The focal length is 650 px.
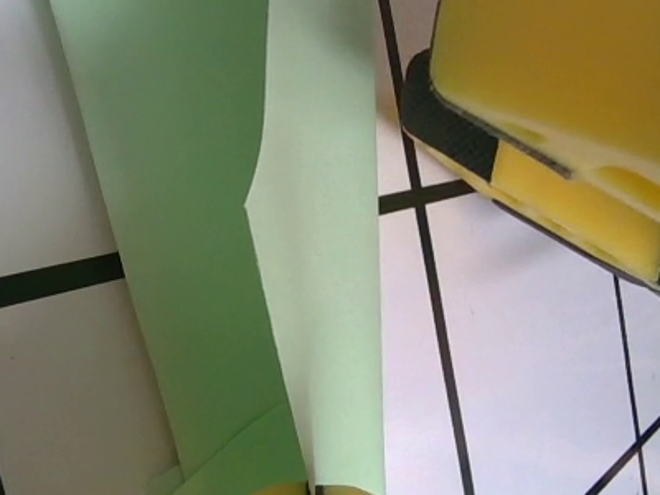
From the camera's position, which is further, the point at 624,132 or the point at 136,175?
the point at 136,175

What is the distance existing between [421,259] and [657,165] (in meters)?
0.09

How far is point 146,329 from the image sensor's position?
0.10 meters

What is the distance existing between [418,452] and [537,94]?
0.09 meters

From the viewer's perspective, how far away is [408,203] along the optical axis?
146 mm

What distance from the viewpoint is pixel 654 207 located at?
76 mm

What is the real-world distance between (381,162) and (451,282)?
3.5cm

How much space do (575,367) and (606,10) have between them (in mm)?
150

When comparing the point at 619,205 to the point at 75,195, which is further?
the point at 619,205

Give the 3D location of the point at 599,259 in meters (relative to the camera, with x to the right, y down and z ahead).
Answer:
(0.060, 0.003, 0.146)

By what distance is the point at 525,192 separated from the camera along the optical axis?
5.14 inches

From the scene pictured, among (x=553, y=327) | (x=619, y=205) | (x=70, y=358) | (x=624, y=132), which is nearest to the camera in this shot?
(x=624, y=132)

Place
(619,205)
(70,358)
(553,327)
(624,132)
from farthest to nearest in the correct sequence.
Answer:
(553,327)
(619,205)
(70,358)
(624,132)

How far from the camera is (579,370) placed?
0.20 meters

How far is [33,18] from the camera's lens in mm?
90

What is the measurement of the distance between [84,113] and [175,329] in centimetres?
3.4

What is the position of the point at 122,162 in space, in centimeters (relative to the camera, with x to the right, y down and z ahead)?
(-3.0, -1.2, 9.3)

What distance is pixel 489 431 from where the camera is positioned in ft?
0.53

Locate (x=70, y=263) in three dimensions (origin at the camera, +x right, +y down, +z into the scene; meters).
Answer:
(-0.037, 0.002, 0.091)

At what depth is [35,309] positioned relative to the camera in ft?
0.28

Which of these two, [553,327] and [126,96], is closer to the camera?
[126,96]

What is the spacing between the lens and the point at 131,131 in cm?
9.2

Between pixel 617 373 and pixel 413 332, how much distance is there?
0.11 m
